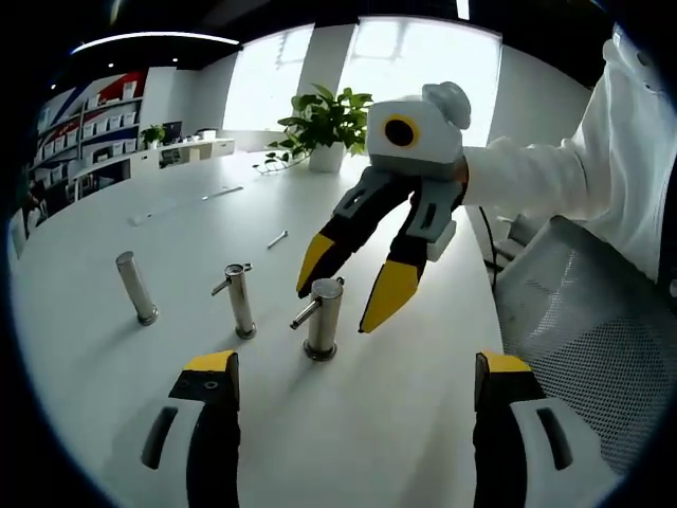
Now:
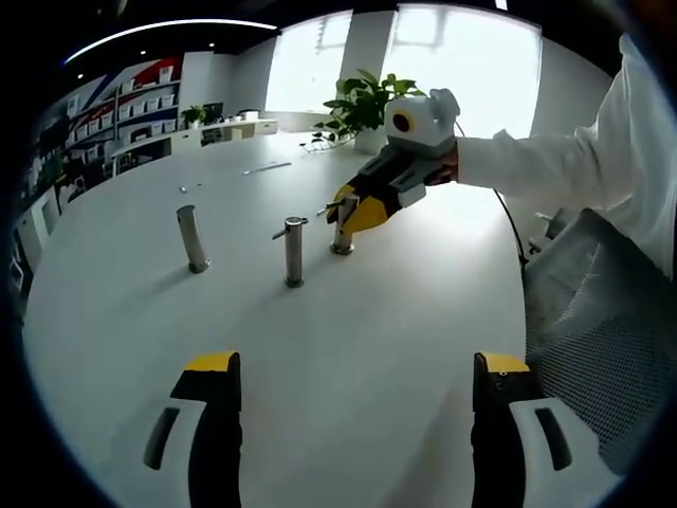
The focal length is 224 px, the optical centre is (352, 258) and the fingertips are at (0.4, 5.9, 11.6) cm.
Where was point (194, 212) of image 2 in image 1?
[133, 259]
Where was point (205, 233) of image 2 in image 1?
[151, 278]
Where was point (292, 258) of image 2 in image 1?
[240, 309]
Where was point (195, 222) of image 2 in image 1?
[135, 271]
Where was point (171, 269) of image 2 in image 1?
[119, 322]
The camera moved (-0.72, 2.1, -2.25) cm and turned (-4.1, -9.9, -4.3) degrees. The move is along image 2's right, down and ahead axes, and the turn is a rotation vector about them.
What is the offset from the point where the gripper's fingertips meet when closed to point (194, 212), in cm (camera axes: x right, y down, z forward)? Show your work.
Same point in image 1: (133, 259)
Lens distortion: too large to triangulate
Depth: about 16.3 cm
Right of the camera: about -14.4 cm
Down from the camera: about -4.2 cm
From the fingertips = (right, down, depth) - fingertips = (-14.4, -4.2, 16.3) - (0.4, 5.9, 11.6) = (-14.8, -10.1, 4.7) cm
Is that point where the fingertips would close? no
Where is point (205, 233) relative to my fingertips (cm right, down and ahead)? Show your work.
Same point in image 1: (151, 278)
Lens distortion: too large to triangulate
Depth: about 24.2 cm
Right of the camera: about -18.9 cm
Down from the camera: about -3.2 cm
From the fingertips = (right, down, depth) - fingertips = (-18.9, -3.2, 24.2) - (0.4, 5.9, 11.6) = (-19.3, -9.1, 12.6) cm
Is that point where the fingertips would close? no
